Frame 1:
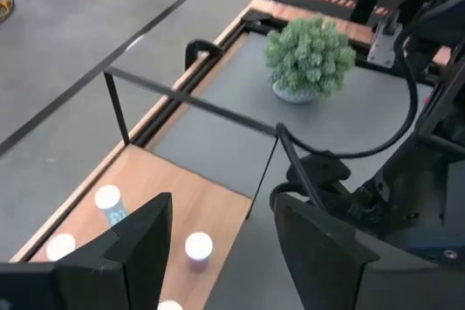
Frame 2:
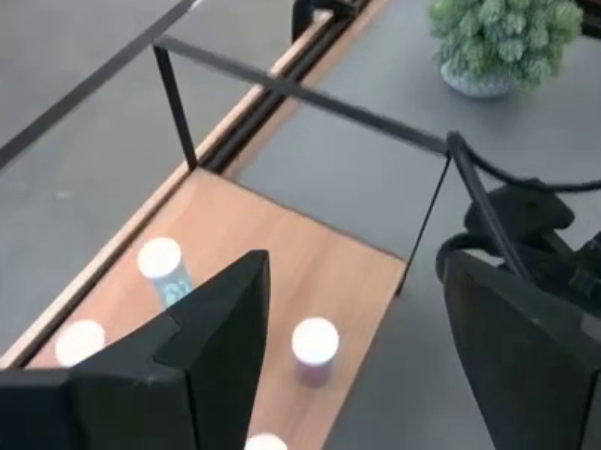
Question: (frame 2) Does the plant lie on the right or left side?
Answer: right

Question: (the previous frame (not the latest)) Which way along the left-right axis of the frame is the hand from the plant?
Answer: left

